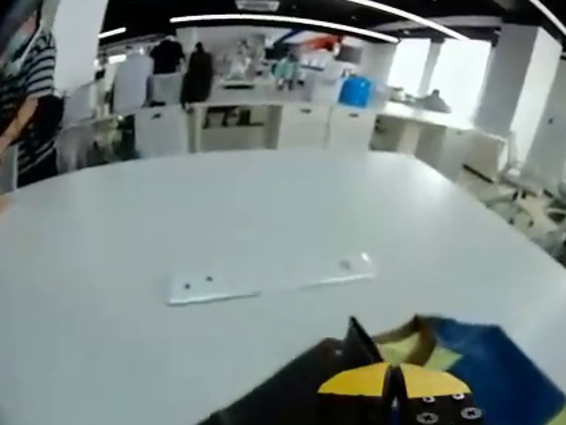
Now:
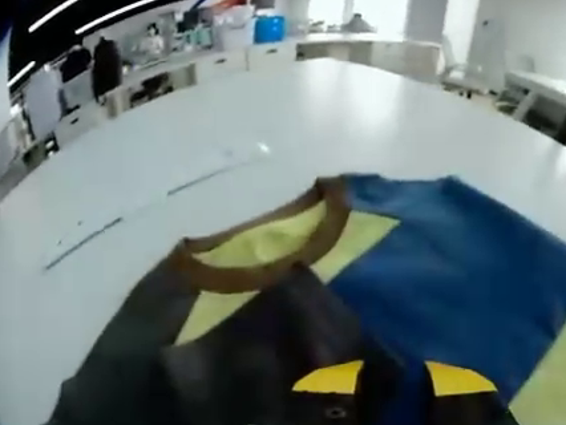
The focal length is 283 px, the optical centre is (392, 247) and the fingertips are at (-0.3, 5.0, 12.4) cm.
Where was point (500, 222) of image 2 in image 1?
[515, 361]
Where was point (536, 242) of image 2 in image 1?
[534, 379]
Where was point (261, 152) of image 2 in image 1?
[369, 272]
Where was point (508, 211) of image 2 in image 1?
[523, 356]
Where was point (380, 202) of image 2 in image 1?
[453, 341]
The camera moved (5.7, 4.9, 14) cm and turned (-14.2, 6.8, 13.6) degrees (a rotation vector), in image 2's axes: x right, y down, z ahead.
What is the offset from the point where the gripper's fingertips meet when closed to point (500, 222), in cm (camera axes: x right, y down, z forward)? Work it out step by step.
Match in image 1: (515, 361)
Lens distortion: too large to triangulate
Depth by eye ≈ 20.0 cm
Right of the camera ≈ 8.1 cm
Down from the camera ≈ -1.8 cm
From the fingertips = (right, down, depth) − fingertips = (8.1, -1.8, 20.0) − (-0.3, 5.0, 12.4) = (8.4, -6.8, 7.6) cm
Is that point where the fingertips would close? no
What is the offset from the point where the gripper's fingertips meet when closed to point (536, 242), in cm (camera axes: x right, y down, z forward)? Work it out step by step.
Match in image 1: (534, 379)
Lens distortion: too large to triangulate
Depth by eye ≈ 18.5 cm
Right of the camera ≈ 10.4 cm
Down from the camera ≈ -0.3 cm
From the fingertips = (right, down, depth) − fingertips = (10.4, -0.3, 18.5) − (-0.3, 5.0, 12.4) = (10.7, -5.3, 6.1) cm
Is that point where the fingertips would close? no
